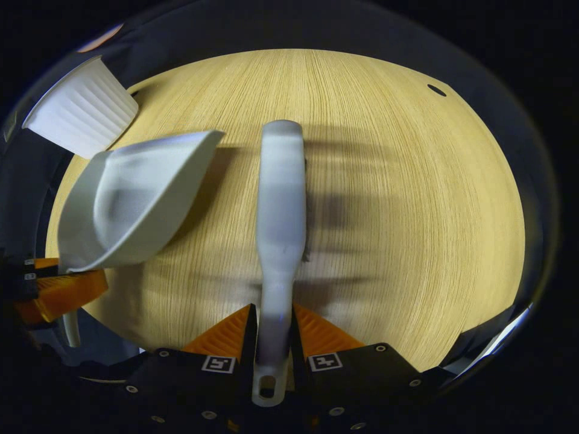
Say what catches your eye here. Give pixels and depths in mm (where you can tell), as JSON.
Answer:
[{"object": "broom", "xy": [280, 199]}, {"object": "desktop", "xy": [390, 181], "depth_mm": 185}]

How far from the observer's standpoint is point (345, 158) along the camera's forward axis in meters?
0.193

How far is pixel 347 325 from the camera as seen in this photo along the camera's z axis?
150mm

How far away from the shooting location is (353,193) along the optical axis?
182 millimetres

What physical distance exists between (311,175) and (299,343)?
16.4cm

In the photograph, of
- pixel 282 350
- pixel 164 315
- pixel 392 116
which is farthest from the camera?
pixel 392 116

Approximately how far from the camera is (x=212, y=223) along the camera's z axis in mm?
177

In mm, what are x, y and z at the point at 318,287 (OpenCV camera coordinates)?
(27, 71, 161)

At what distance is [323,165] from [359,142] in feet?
0.196

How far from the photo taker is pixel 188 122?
21.8 cm

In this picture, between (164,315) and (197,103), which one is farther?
(197,103)

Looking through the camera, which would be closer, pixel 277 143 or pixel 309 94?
pixel 277 143

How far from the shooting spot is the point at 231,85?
23.8 centimetres

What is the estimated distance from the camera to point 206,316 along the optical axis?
0.153 m

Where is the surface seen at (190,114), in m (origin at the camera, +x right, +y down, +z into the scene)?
(-0.140, -0.178, 0.223)

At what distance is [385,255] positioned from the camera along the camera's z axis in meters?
0.166

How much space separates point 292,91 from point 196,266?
28.8cm

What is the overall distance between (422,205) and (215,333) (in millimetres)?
231
